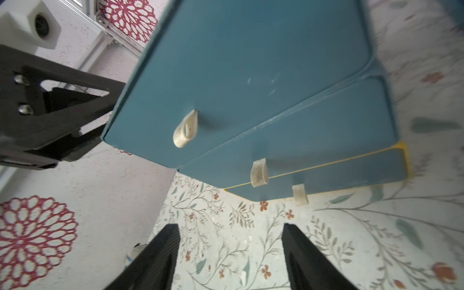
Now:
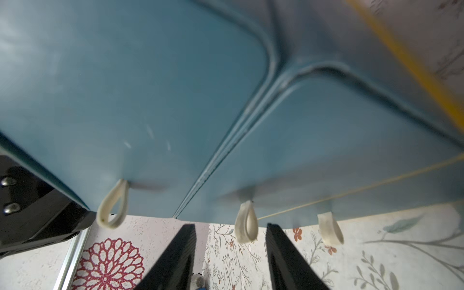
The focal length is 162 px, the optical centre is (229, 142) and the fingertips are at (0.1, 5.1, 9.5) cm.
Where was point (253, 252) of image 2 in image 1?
[216, 222]
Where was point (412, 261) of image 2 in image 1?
[342, 219]
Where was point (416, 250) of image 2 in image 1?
[345, 213]
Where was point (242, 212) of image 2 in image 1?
[259, 166]
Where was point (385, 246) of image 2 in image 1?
[328, 212]
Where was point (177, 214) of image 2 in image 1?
[184, 165]
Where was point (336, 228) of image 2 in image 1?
[305, 194]
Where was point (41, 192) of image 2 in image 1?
[51, 108]
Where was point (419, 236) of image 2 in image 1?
[349, 205]
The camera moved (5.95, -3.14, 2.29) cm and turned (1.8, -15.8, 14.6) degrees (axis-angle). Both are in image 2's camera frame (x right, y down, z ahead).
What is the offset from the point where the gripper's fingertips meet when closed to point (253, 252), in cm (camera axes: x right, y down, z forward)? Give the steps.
In image 1: (216, 222)
Lens distortion: small
Without the rotation = (216, 222) rotated by (-1.8, 15.8, -14.6) degrees = (283, 226)
Shift in x = 283 - 253 = 30 px
Pixels from centre = 283 - 229 = 54 px
Depth = (focal length × move right - pixels from centre × move ahead) / shift = (162 × 5.95 - 54 × 2.29) / 30 = (963.9 - 123.66) / 30 = 840.24 / 30 = 28.0 cm
Right of the camera ≈ 4.0 cm
Down from the camera ≈ 17.8 cm
Offset = (right, down, depth) - fingertips = (4.0, 17.8, 28.0) - (0.1, 5.1, 9.5) = (3.9, 12.7, 18.5) cm
Would closing now pinch that exact spot? no
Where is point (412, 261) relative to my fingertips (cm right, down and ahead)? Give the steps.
In image 1: (342, 219)
Lens distortion: small
Without the rotation = (342, 219) rotated by (-1.8, 15.8, -14.6) degrees = (455, 203)
Shift in y = 203 - 261 = -58 px
Pixels from centre = 203 - 142 = 61 px
Depth = (focal length × move down - pixels from centre × move ahead) / shift = (162 × (-3.14) - 61 × 2.29) / (-58) = (-508.68 - 139.69) / (-58) = -648.37 / (-58) = 11.2 cm
Right of the camera ≈ 12.6 cm
Down from the camera ≈ 7.7 cm
Offset = (right, down, depth) - fingertips = (12.6, 7.7, 11.2) - (0.1, 5.1, 9.5) = (12.5, 2.6, 1.7) cm
Would closing now pinch that exact spot? no
